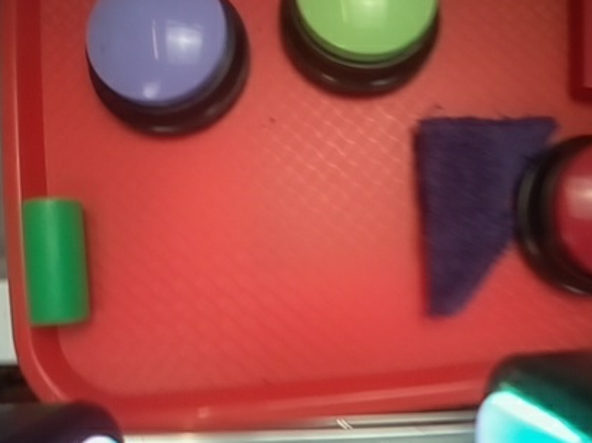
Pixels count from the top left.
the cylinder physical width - 0.029 m
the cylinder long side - 0.061 m
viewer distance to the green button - 0.229 m
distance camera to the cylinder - 0.229 m
